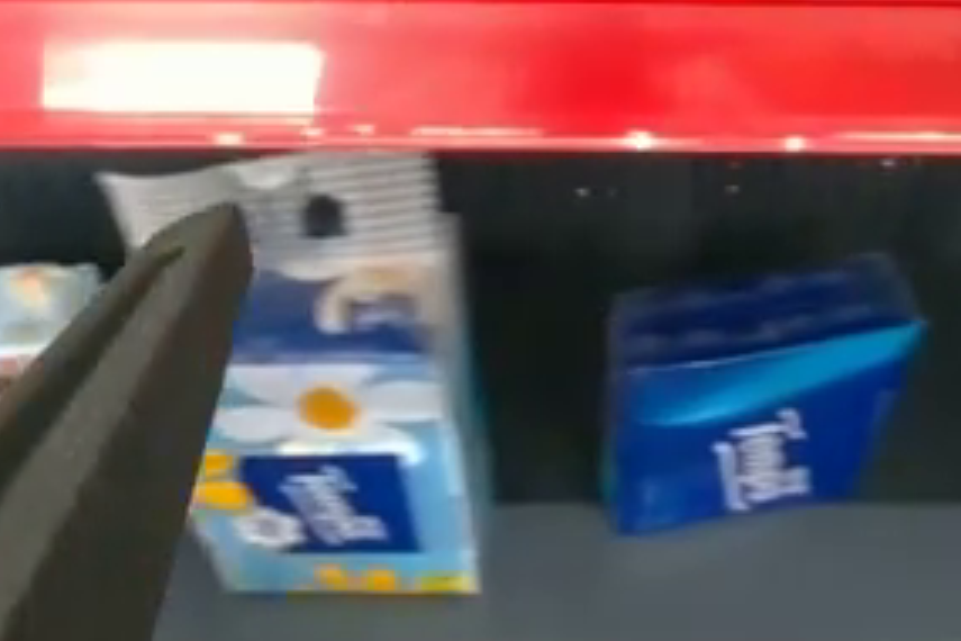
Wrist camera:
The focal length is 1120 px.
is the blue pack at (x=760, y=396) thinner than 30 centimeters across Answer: yes
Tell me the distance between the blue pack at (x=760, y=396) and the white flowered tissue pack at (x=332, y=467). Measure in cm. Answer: about 20.5 centimeters
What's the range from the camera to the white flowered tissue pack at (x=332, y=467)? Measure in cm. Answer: about 50.5 centimeters
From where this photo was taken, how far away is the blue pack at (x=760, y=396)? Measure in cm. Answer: about 54.2 centimeters
